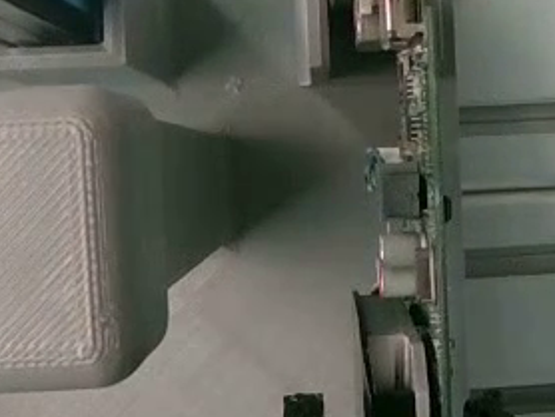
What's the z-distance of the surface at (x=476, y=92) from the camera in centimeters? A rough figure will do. 21 cm
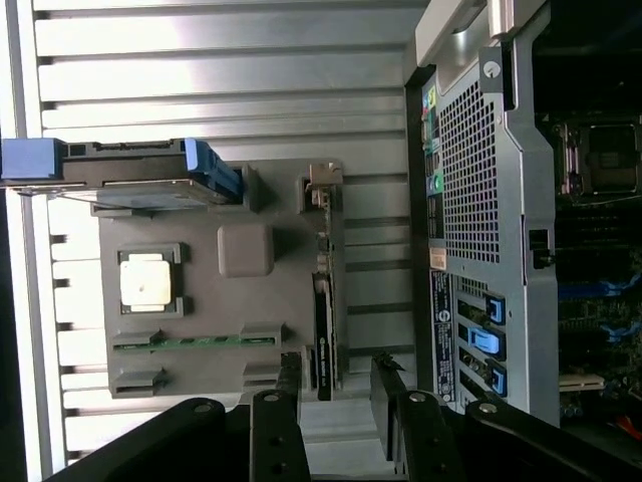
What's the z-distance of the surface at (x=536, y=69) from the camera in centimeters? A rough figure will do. 34 cm
